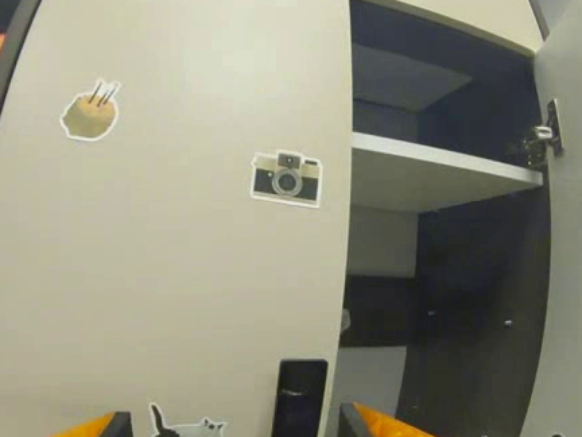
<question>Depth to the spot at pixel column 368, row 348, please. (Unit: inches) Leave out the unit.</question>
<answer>25.2</answer>
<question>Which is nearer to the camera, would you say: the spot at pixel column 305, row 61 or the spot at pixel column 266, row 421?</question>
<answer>spot at pixel column 266, row 421</answer>
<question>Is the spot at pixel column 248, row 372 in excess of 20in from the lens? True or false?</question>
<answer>false</answer>
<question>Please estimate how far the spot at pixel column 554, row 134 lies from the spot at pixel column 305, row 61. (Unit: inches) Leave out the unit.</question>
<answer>11.3</answer>
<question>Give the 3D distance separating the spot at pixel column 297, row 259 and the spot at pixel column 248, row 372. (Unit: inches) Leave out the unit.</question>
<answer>3.6</answer>
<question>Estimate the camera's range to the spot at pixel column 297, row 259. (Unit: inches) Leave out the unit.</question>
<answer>11.3</answer>
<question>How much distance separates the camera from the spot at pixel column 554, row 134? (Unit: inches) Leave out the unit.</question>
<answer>15.5</answer>
